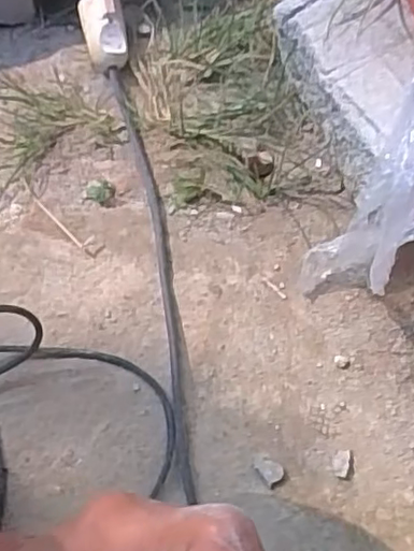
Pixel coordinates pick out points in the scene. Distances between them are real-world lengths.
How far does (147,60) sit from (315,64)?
7.68 inches

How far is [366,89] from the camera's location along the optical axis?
631 mm

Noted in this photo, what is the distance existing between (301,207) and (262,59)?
16.9cm

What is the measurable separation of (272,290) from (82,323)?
0.18 meters

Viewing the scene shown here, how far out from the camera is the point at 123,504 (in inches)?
7.80

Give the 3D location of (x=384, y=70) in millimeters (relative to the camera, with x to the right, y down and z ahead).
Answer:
(161, -182, 641)

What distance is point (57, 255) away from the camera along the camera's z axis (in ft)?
2.15

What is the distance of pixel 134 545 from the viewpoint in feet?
0.62

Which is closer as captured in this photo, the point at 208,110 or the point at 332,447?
the point at 332,447

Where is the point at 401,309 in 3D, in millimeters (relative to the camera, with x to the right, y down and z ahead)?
(185, 34, 638)

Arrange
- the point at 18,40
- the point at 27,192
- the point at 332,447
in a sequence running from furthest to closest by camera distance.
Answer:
1. the point at 18,40
2. the point at 27,192
3. the point at 332,447

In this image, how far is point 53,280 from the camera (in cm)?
64.1

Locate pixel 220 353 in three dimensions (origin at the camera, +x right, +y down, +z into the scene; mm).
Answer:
(13, 73, 619)

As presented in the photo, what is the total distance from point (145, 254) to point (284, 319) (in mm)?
146

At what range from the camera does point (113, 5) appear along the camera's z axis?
724 millimetres

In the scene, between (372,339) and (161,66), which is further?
(161,66)

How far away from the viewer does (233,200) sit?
2.220 ft

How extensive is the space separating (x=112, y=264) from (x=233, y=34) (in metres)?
0.27

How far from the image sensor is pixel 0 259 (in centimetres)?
65.4

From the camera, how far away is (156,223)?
0.67 meters

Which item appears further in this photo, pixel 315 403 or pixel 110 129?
pixel 110 129

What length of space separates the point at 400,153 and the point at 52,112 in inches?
14.37

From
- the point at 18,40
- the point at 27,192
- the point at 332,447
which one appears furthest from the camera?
the point at 18,40
